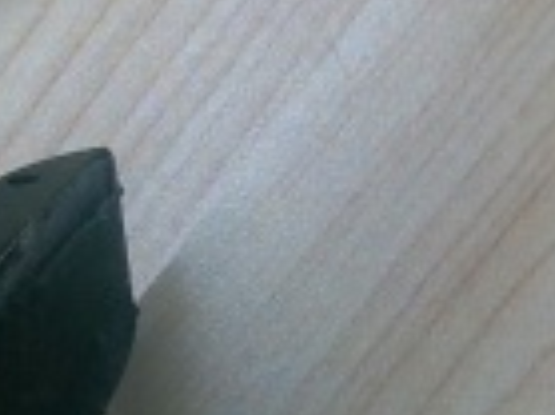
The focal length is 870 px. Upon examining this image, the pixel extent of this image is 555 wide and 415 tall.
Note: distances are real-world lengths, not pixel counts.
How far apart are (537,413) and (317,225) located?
34 mm

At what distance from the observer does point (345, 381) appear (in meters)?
0.099

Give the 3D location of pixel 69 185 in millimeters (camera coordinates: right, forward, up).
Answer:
(-19, 85, 2)

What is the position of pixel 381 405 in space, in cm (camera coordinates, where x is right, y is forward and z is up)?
(1.2, 9.7, -2.2)

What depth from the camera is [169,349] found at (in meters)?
0.103

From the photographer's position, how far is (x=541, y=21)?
0.379 feet

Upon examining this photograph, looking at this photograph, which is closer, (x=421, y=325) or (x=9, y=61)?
(x=421, y=325)

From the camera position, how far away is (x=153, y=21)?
12.4cm

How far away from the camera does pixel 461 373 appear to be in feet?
0.319

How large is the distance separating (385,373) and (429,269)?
1.4cm

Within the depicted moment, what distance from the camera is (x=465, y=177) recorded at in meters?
0.107

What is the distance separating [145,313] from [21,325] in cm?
3.3

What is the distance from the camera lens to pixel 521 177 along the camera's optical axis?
106 mm

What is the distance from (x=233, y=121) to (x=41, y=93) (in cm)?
2.6

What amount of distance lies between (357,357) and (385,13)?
4.9 cm

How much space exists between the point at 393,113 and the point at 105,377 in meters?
0.048

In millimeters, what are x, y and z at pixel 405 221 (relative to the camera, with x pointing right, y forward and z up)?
(16, 106, -2)

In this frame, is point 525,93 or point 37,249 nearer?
point 37,249

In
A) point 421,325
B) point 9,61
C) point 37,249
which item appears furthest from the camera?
point 9,61

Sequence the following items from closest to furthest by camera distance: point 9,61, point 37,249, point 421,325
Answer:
point 37,249 → point 421,325 → point 9,61

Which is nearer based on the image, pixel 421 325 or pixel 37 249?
pixel 37 249

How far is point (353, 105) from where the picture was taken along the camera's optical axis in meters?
0.114

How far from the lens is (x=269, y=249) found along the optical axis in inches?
4.21
